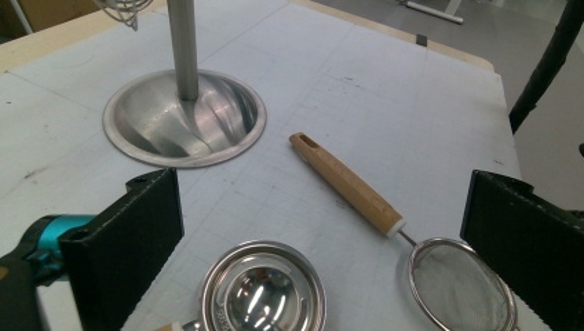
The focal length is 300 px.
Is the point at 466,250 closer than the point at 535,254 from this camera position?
No

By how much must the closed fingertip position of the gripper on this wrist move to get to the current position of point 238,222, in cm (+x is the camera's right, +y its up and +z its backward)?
(-4.8, -3.6, -10.4)

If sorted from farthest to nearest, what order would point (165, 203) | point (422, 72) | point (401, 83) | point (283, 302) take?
1. point (422, 72)
2. point (401, 83)
3. point (283, 302)
4. point (165, 203)

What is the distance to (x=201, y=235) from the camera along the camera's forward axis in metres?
0.205

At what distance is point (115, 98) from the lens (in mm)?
280

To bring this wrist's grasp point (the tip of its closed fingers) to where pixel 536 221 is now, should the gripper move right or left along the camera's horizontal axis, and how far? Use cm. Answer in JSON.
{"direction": "right", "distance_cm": 4.1}

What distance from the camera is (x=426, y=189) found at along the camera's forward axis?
0.896 feet

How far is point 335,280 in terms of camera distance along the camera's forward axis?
0.654 feet

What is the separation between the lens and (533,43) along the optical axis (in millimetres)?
2503

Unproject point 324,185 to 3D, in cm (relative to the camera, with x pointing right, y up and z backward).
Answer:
(2.9, -1.8, -25.6)

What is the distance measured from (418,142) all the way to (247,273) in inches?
9.15

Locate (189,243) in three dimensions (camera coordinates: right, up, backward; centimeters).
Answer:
(-6.8, -5.3, -19.9)

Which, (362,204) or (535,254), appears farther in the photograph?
(362,204)

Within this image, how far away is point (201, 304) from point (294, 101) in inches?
9.04

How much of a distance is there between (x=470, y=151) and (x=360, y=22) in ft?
1.140

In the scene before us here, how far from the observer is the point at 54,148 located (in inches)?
9.22

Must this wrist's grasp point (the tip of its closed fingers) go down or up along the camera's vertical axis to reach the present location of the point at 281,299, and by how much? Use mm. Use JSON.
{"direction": "down", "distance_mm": 71}

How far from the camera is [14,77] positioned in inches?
11.08

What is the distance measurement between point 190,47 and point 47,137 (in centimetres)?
13.8

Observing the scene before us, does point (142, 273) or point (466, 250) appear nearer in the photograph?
point (142, 273)

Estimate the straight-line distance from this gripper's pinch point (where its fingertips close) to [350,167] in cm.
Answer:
17.0

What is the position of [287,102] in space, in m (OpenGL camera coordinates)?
(-0.004, 0.068, -0.328)

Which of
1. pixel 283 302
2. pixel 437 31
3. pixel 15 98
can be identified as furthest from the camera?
pixel 437 31

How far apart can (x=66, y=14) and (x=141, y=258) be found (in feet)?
6.160

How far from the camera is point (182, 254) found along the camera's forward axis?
193 mm

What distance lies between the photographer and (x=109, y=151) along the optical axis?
0.792 ft

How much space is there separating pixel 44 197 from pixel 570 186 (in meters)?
1.788
